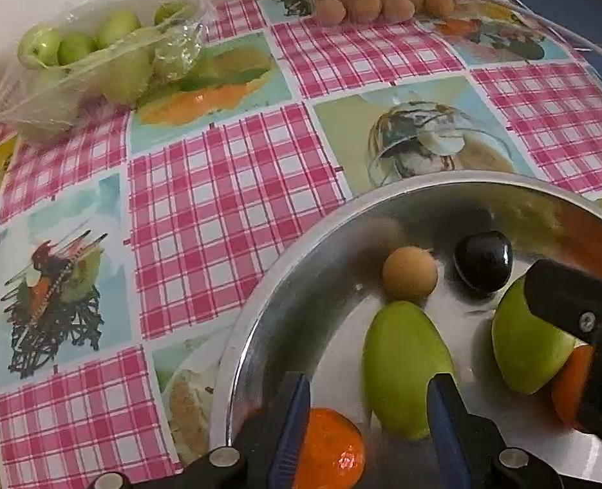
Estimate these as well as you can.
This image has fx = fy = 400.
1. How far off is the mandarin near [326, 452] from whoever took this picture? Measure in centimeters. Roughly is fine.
Maybe 13 centimetres.
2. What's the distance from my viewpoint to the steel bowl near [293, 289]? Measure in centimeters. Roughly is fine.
It's about 16 centimetres away.
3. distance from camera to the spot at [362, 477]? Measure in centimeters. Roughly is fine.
14 centimetres.
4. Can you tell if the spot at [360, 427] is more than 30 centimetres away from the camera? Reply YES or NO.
NO
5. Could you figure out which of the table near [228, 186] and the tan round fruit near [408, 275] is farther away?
The table is farther.
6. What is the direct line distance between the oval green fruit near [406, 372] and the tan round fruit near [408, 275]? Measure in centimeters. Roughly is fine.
Looks like 5 centimetres.
